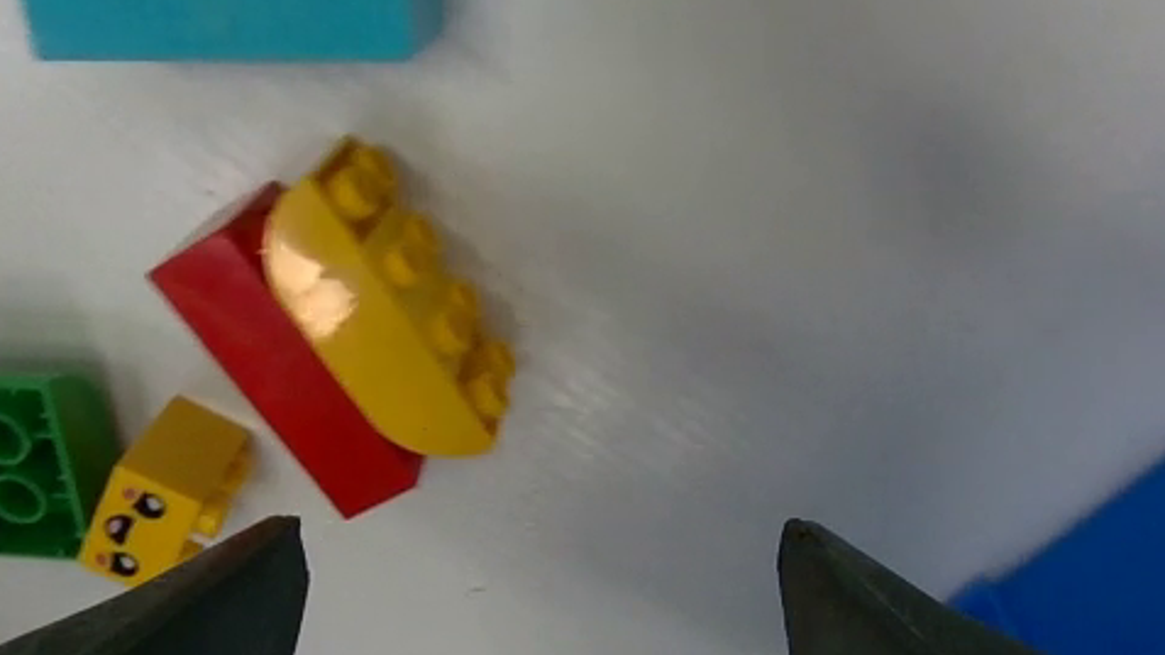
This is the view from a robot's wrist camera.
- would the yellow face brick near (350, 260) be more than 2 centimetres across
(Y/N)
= Y
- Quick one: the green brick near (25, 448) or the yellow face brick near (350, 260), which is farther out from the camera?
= green brick
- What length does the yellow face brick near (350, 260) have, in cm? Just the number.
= 6.1
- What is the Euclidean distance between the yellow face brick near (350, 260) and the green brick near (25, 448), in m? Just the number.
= 0.094
